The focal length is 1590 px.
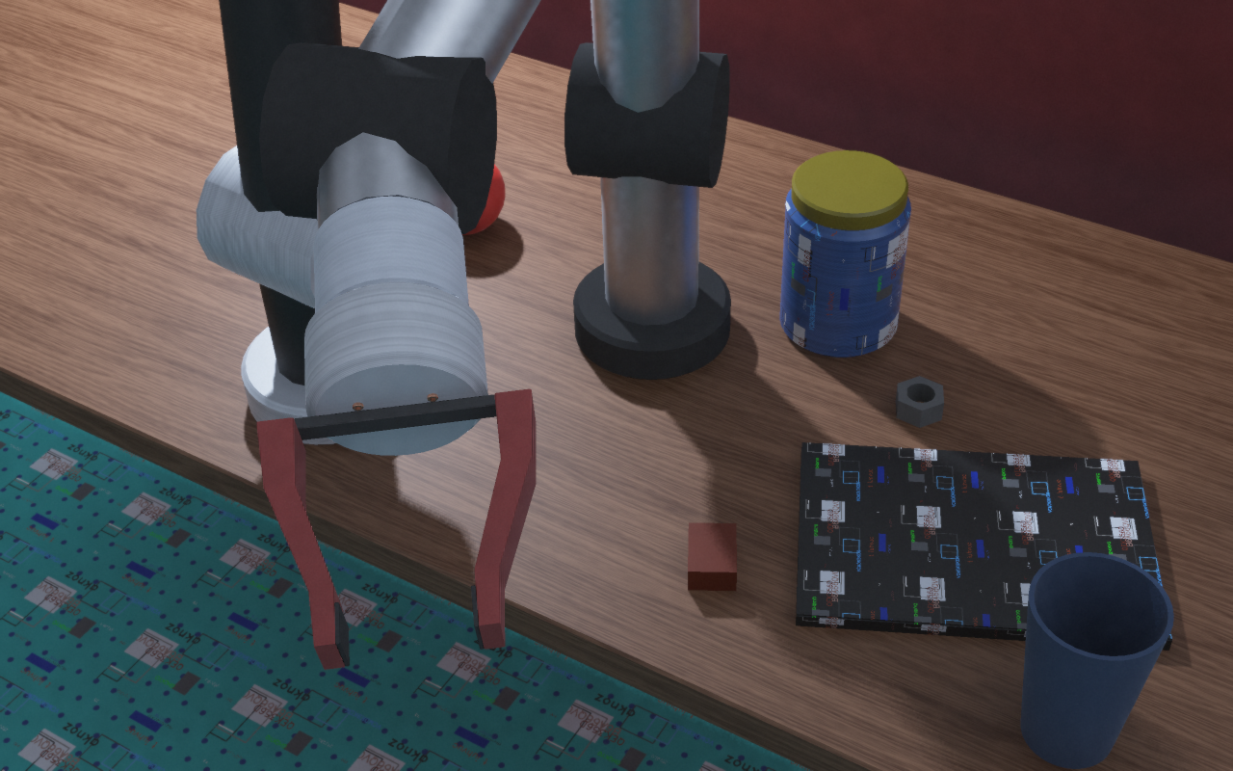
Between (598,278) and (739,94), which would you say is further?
(739,94)

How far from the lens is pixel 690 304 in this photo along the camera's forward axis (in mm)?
1174

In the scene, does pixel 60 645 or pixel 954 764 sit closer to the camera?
pixel 954 764

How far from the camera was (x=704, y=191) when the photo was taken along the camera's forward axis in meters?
1.35

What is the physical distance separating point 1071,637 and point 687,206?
1.294ft

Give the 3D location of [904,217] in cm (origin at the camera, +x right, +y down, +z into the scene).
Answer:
(20.3, -11.9, 112.5)

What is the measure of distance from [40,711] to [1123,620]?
1602mm

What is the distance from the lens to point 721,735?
2023 millimetres

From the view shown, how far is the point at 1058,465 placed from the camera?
1.08 meters

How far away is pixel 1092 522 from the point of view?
1042 millimetres

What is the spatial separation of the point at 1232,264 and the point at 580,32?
2.227ft

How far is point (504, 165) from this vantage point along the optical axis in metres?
1.39

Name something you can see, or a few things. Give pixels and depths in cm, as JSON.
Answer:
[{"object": "book", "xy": [953, 534], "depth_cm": 103.8}, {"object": "nut", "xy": [922, 394], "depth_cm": 114.5}]

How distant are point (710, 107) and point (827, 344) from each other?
22.5 centimetres

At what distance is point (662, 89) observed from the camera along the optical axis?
1.03 meters

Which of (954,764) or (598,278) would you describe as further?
(598,278)

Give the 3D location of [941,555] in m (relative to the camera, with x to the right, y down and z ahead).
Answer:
(0.210, 0.110, 1.025)

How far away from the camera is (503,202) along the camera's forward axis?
1299mm
